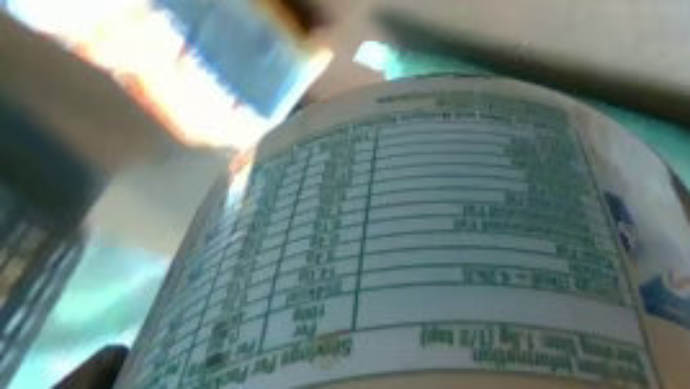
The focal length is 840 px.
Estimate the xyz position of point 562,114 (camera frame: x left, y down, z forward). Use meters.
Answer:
(-0.024, -0.009, 0.088)

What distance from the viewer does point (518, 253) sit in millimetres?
71

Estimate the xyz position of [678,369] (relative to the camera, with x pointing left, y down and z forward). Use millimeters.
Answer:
(-25, 13, 63)

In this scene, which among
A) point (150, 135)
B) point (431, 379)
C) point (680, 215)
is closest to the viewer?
point (431, 379)

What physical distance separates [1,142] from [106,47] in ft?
1.08

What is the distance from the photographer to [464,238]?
0.236ft

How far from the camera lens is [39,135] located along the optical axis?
503mm

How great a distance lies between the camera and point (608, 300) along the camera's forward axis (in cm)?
6.8

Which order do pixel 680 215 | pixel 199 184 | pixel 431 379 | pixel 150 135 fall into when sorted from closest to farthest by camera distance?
1. pixel 431 379
2. pixel 680 215
3. pixel 150 135
4. pixel 199 184

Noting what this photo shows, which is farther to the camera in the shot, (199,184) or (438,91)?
(199,184)

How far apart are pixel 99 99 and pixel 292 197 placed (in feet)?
1.02

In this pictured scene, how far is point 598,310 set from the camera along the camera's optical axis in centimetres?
6.7

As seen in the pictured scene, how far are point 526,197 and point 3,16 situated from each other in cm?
31.1

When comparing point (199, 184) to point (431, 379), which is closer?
point (431, 379)

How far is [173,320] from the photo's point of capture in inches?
3.14

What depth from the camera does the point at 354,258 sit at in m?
0.07

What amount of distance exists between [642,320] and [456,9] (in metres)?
0.10

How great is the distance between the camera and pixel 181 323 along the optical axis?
0.08m

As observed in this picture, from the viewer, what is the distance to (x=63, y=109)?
42.9 centimetres

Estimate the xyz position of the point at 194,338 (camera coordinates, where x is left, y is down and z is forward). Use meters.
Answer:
(0.012, 0.012, 0.074)

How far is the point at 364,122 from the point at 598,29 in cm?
6.9
